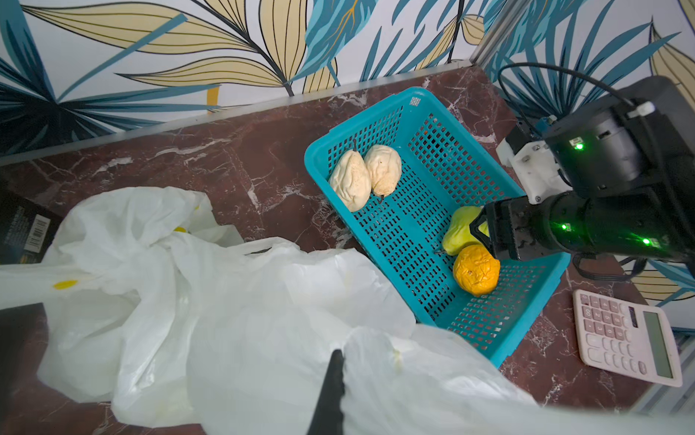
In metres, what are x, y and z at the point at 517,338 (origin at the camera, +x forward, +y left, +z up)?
(0.312, -0.211, -0.140)

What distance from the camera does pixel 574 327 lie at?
45.0cm

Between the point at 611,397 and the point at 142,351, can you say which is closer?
the point at 142,351

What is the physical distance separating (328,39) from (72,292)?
48.7 cm

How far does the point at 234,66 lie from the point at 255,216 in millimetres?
246

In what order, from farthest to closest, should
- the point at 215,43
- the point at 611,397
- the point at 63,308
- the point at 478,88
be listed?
the point at 478,88 > the point at 611,397 > the point at 215,43 > the point at 63,308

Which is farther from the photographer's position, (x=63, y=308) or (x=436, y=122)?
(x=436, y=122)

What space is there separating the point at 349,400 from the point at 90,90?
523 mm

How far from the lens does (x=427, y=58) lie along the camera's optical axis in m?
0.61

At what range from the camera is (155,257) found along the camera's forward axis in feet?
0.71

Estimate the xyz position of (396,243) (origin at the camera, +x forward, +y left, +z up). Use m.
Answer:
(0.436, -0.085, -0.043)

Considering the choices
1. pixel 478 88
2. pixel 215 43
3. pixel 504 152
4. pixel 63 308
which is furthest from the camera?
pixel 478 88

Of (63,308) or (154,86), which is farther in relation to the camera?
(154,86)

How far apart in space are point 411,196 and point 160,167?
1.431 ft

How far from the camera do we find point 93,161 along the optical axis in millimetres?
386

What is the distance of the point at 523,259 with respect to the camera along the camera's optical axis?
0.931ft

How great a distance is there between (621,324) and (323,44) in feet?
2.35

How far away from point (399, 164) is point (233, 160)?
0.942 feet

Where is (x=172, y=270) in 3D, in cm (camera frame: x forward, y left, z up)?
(21.8, 15.5, -4.4)

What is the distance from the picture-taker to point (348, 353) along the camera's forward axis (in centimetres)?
8.9

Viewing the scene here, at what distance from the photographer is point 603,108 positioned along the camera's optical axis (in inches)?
7.19

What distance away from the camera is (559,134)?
0.662ft

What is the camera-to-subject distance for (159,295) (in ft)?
0.69
